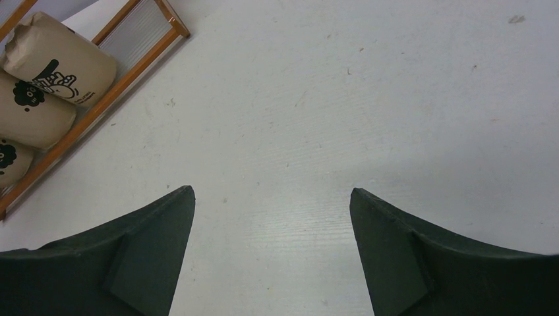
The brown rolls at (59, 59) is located 42 centimetres from the end effector's fingertips.
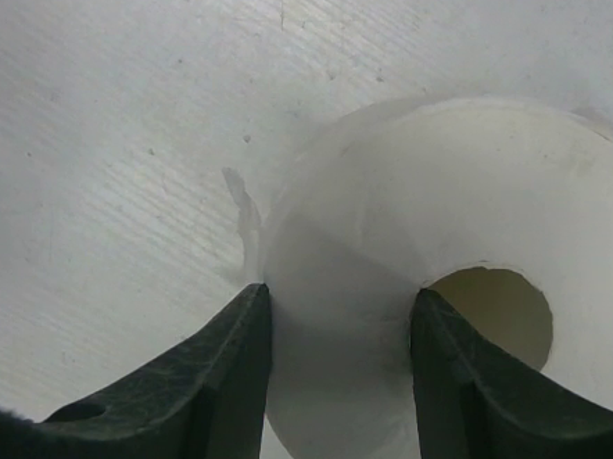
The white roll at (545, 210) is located 5 centimetres from the end effector's fingertips.
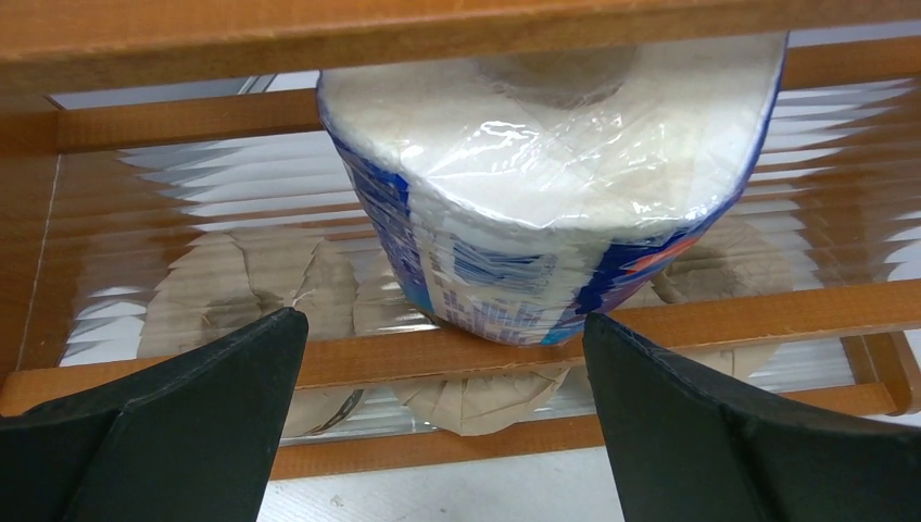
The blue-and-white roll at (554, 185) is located 7 centimetres from the end effector's fingertips.
